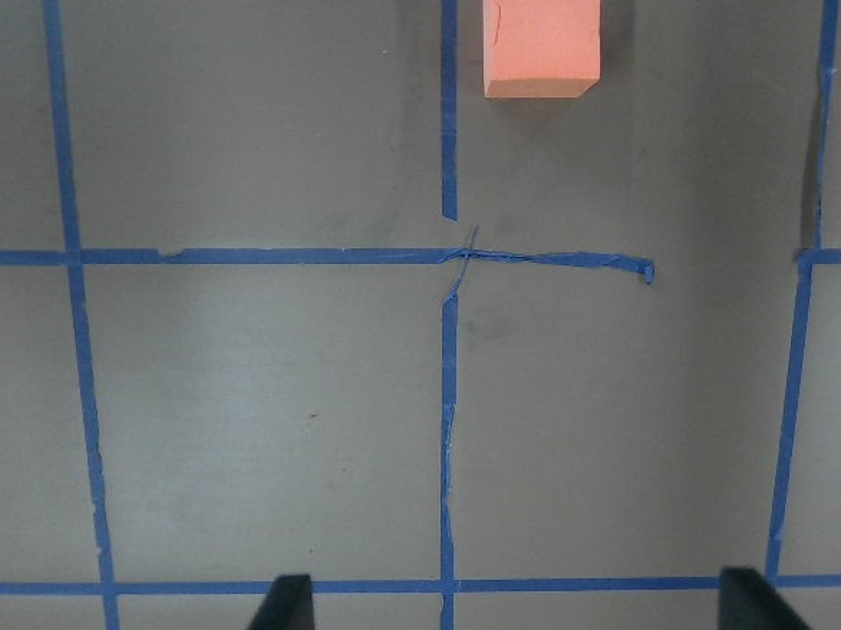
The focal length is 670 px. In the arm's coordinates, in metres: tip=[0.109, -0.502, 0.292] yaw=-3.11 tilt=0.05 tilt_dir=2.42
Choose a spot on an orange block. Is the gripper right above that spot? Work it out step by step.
Orange block: at (540, 42)
Spot straight below the gripper: (468, 373)
Error right in the image ≈ 0.040 m
Error up in the image ≈ 0.192 m
Image right, in the arm's axes = (cos(yaw), sin(yaw)) = (cos(-3.11), sin(-3.11)) = (-1.000, -0.032)
Image up, in the arm's axes = (-sin(yaw), cos(yaw)) = (0.032, -1.000)
Move = error right × image right + error up × image up = 0.040 × (-1.000, -0.032) + 0.192 × (0.032, -1.000) = (-0.034, -0.193) m
New position = tip + move = (0.109, -0.502) + (-0.034, -0.193) = (0.075, -0.695) m
Distance to move = √((-0.034)² + (-0.193)²) = 0.196 m
Lined up (within 0.02 m)? 0.196 ≥ 0.02, so no
